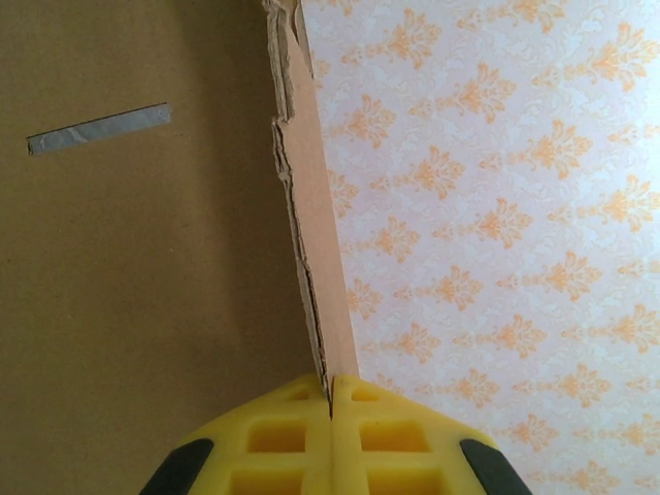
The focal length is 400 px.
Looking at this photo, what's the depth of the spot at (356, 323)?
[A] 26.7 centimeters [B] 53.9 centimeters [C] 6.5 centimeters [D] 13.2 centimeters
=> B
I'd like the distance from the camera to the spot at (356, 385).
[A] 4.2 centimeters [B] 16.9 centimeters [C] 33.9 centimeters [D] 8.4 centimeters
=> D
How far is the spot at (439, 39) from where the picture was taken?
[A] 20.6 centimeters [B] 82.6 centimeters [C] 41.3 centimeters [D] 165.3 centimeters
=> C
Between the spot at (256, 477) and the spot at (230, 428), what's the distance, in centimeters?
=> 1.1 centimeters
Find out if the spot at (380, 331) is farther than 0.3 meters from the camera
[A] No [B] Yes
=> B
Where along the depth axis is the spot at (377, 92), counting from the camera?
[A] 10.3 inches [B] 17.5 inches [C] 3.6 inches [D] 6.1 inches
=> B
